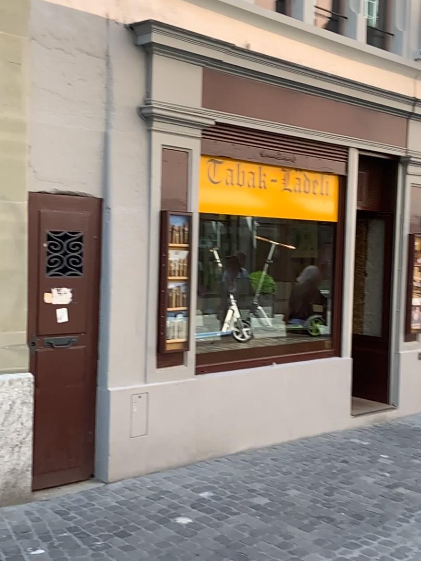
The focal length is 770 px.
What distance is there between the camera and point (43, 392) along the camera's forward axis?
4.92m

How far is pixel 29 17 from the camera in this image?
475 cm

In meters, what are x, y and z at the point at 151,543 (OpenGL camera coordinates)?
(-0.31, -1.41, -4.15)

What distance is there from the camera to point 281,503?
4.88 metres

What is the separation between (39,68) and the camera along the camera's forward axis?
4.83m

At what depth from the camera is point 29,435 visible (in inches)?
187

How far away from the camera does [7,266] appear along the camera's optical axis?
470cm

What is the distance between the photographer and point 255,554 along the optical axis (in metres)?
4.08

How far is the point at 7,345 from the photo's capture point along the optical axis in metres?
4.71

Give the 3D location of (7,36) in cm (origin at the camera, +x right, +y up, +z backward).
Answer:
(-122, 147, -463)

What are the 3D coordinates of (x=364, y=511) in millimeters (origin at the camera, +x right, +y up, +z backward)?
(965, -1449, -4810)

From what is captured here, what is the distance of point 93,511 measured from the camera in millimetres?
4615
